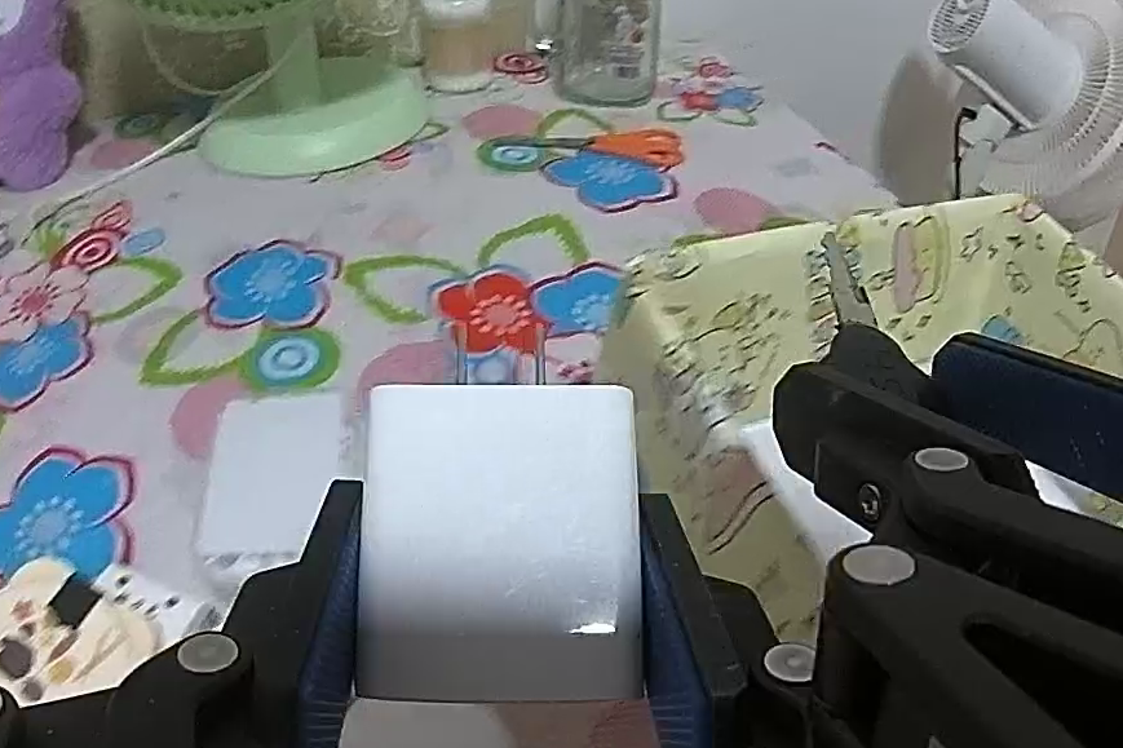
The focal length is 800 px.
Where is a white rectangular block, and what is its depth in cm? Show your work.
Pixel: (502, 538)
Edges: (363, 543), (639, 545)
Apparent size = sqrt((639 - 363)**2 + (545 - 543)**2) = 276 px
Physical size ~ 3.6 cm
Distance = focal length * physical size / apparent size = 800 * 3.6 / 276 = 10.4 cm
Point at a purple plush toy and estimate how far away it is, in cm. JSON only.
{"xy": [0, 94], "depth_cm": 48.2}
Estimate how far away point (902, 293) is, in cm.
28.6
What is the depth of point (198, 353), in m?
0.371
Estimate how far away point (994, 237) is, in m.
0.288
